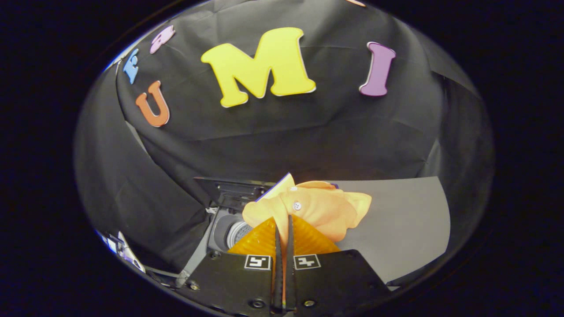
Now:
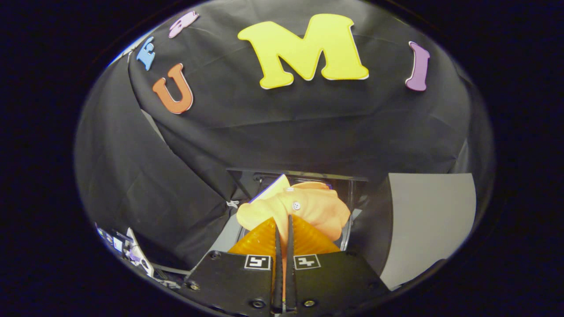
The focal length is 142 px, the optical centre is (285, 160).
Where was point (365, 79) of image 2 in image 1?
[314, 92]
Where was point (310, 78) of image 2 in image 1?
[262, 96]
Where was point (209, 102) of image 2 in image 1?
[182, 118]
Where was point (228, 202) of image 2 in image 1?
[207, 209]
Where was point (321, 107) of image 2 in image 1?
[276, 121]
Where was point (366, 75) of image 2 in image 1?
[313, 88]
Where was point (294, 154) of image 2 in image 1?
[260, 164]
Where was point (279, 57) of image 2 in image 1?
[234, 78]
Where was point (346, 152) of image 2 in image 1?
[307, 161]
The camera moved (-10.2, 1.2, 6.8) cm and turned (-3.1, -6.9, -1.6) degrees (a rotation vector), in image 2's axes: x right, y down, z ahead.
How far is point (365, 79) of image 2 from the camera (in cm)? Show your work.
Match in image 1: (314, 92)
Lens distortion: too large to triangulate
Depth by eye ≈ 34.5 cm
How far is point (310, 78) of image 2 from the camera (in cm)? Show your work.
Match in image 1: (262, 96)
Lens distortion: too large to triangulate
Depth by eye ≈ 38.6 cm
